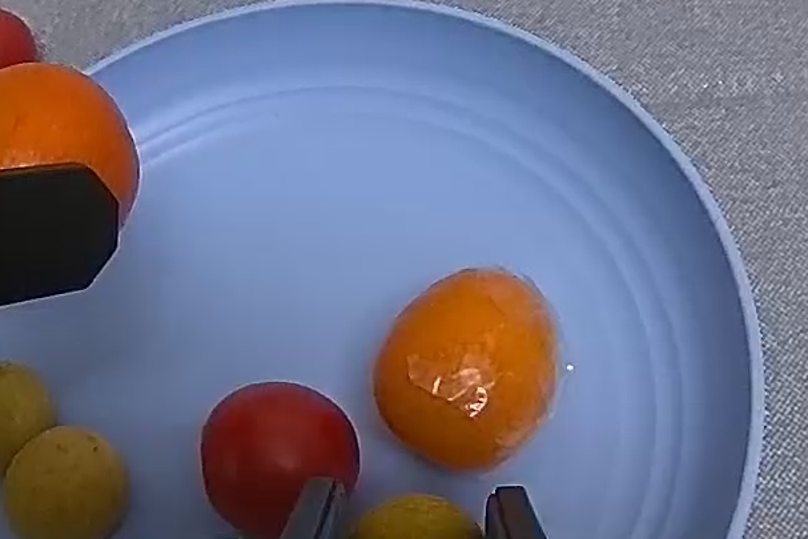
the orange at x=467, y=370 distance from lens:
18.8 centimetres
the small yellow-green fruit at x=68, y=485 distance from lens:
19.7 centimetres
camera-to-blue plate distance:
24.7 centimetres
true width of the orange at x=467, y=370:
4.0 centimetres
